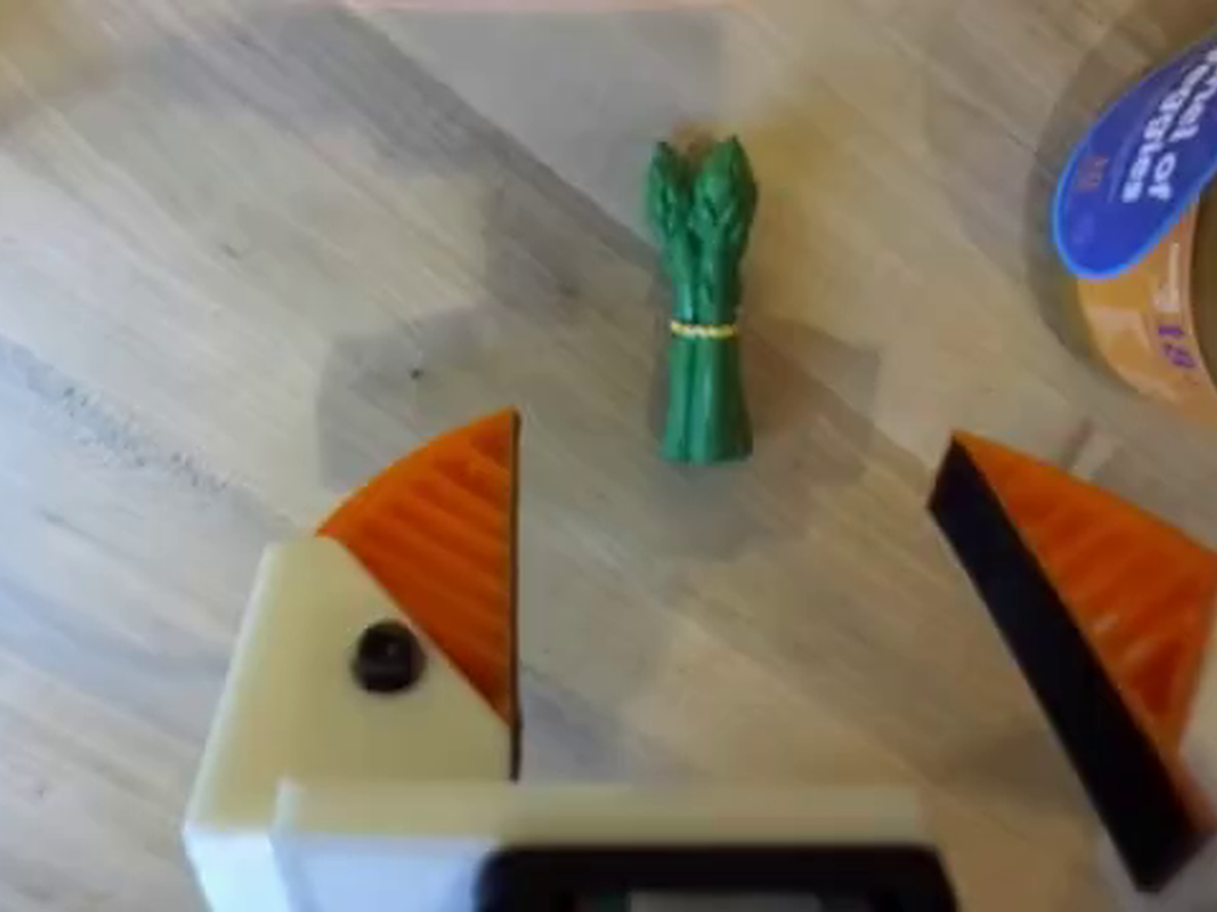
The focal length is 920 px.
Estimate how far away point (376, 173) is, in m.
0.290
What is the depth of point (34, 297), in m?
0.288
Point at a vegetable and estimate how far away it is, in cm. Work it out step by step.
Pixel: (698, 300)
Endpoints: (701, 145), (701, 464)
Size in pixels = 464 - 145 = 319 px
Actual size ≈ 10.2 cm
Depth = focal length · actual size / size in pixels = 920 · 10.2 / 319 = 29.4 cm
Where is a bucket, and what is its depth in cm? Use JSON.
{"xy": [1195, 216], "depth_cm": 23.8}
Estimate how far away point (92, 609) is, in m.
0.308
